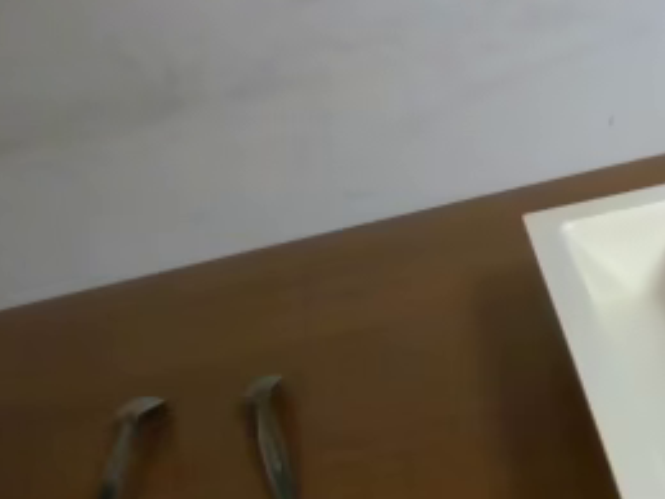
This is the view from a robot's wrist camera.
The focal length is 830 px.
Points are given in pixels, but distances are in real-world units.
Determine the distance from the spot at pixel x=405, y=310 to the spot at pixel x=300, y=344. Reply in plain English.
Around 6.5 centimetres.
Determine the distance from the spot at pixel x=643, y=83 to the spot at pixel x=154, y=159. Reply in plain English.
Around 35.0 centimetres.
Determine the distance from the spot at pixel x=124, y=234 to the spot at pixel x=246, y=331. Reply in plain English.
Around 16.1 centimetres.
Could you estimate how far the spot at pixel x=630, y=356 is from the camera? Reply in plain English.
The camera is 39.6 centimetres from the spot at pixel x=630, y=356.
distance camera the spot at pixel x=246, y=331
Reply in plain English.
Close to 53.1 centimetres.
